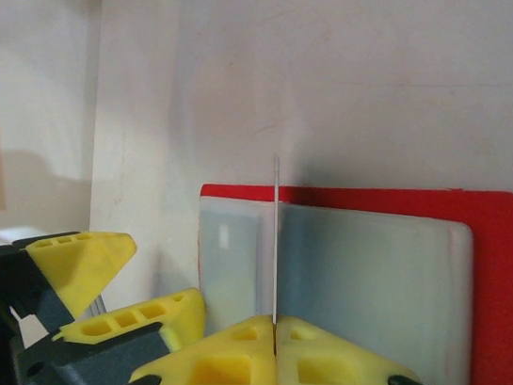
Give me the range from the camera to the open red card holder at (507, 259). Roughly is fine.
7 centimeters from the camera.

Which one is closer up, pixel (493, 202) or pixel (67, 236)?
Pixel (493, 202), by the look of it.

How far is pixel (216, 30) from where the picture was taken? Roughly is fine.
Looks like 20 centimeters.

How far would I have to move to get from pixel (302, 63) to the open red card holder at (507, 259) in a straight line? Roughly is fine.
Around 9 centimeters.

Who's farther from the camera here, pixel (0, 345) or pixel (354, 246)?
Looks like pixel (0, 345).

